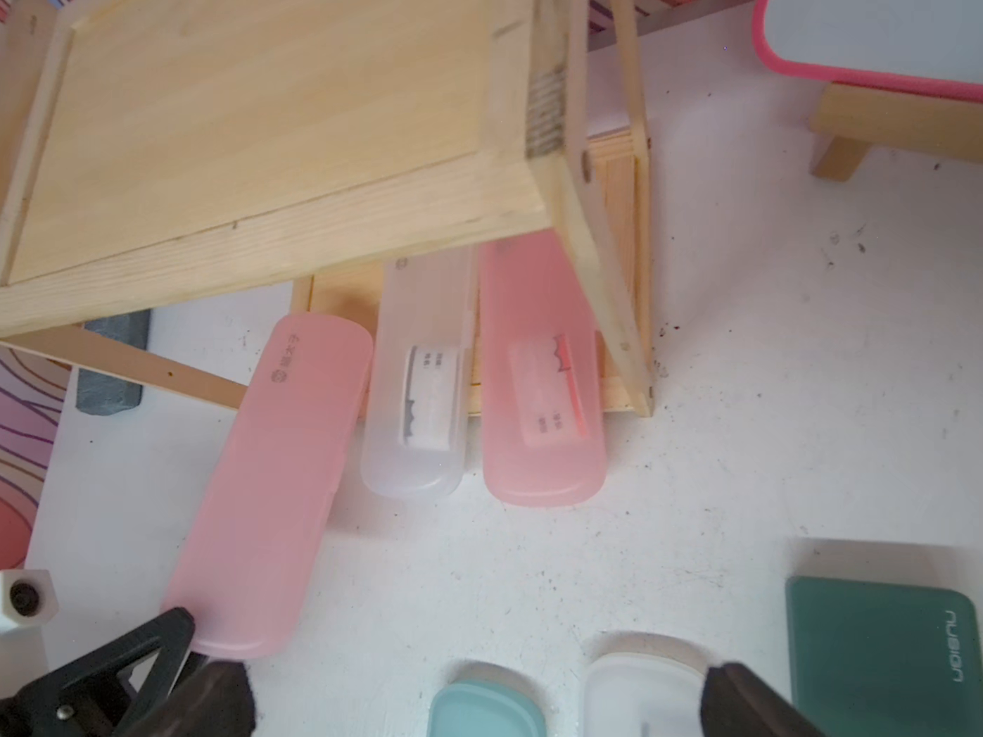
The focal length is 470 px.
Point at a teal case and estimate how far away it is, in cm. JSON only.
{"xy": [485, 734], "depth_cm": 29.0}
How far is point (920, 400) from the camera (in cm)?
24.9
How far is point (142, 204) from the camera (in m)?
0.19
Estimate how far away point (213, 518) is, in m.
0.28
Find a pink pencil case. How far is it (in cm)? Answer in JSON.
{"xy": [245, 564], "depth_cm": 27.2}
